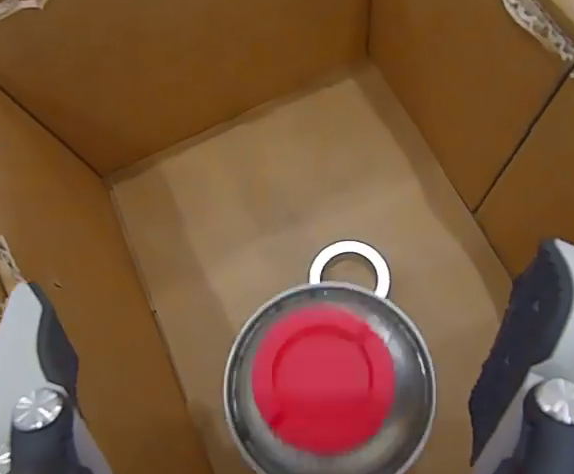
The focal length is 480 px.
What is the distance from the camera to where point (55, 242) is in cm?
23.3

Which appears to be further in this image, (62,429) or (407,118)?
(407,118)

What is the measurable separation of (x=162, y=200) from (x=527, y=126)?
0.795 feet

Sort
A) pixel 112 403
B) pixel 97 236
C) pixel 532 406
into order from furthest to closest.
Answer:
pixel 97 236 > pixel 112 403 > pixel 532 406

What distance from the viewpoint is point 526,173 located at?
0.779 feet

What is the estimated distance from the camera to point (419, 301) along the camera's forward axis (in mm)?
302

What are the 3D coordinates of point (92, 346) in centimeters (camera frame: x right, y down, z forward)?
(-9.0, 5.1, 21.9)

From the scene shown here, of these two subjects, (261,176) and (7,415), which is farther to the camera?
(261,176)

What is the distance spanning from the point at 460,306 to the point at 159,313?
0.198 metres

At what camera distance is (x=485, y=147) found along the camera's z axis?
26.5 cm

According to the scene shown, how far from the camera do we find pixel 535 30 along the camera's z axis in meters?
0.185

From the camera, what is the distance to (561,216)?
8.78 inches

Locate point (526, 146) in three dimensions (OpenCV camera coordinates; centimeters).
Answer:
(11.5, -4.4, 22.7)

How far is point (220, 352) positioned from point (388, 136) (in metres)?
0.189

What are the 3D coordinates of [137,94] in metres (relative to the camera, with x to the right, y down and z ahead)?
(-0.094, -0.087, 0.300)

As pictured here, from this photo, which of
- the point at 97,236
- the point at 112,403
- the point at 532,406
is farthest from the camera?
the point at 97,236

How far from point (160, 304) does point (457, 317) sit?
196mm

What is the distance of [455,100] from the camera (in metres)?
0.273

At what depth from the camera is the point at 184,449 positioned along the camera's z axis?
0.865 feet

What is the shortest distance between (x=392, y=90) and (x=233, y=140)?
0.122 m

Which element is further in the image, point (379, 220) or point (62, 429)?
point (379, 220)

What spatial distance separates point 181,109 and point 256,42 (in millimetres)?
69

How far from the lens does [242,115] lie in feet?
1.181
